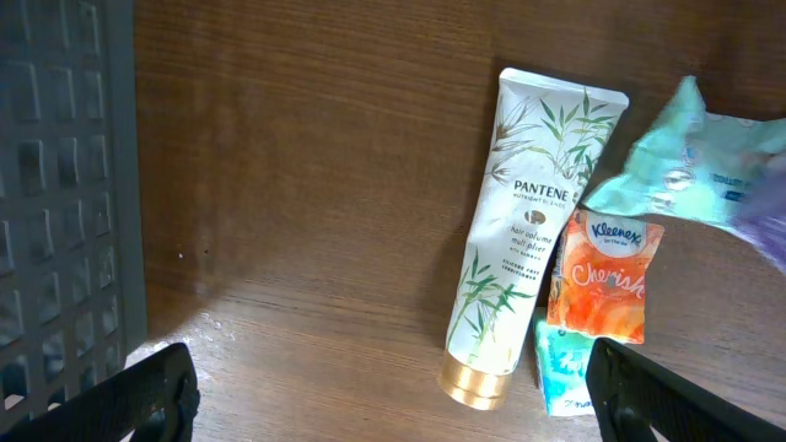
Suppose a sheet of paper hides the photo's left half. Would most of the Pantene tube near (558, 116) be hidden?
no
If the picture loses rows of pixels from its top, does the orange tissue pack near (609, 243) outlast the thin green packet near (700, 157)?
yes
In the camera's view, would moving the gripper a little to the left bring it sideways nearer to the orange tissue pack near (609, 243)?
no
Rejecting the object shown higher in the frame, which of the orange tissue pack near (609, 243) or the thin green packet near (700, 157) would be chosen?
the orange tissue pack
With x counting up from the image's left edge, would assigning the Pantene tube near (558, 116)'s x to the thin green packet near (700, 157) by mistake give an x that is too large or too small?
too small
